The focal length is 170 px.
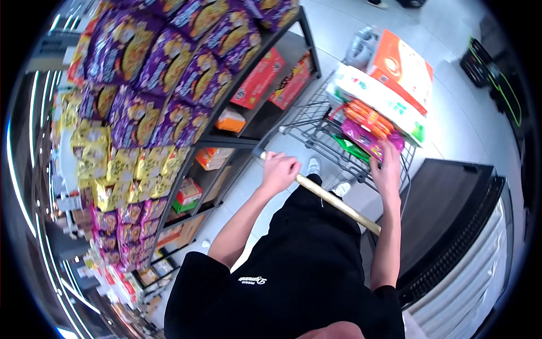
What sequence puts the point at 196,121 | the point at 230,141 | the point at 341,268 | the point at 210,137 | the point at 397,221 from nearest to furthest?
the point at 341,268, the point at 397,221, the point at 196,121, the point at 210,137, the point at 230,141

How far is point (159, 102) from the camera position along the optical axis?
1.409ft

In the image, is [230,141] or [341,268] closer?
[341,268]

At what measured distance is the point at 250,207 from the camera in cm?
42.8

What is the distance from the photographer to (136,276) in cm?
176.2

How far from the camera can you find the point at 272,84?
0.918 meters

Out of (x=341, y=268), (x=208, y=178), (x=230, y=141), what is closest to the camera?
(x=341, y=268)

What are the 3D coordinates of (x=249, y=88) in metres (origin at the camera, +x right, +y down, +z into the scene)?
(-0.111, -0.419, 0.820)

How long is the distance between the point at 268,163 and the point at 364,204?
1.071 meters

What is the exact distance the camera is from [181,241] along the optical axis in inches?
70.80

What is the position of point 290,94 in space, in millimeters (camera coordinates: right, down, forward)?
(140, -549, 1164)

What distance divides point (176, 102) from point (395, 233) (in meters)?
0.746

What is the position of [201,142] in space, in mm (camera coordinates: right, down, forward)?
(-331, -130, 768)

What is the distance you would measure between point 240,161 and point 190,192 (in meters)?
0.520

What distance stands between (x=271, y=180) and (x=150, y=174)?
1.812ft

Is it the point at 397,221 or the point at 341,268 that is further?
the point at 397,221

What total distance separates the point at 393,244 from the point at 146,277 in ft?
10.449

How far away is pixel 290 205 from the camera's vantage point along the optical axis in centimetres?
65.7

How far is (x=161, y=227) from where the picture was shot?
1004 millimetres

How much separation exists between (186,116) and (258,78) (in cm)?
44.9

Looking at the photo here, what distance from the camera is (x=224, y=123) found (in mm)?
876

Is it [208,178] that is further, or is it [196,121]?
[208,178]

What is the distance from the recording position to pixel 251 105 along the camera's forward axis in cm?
93.1
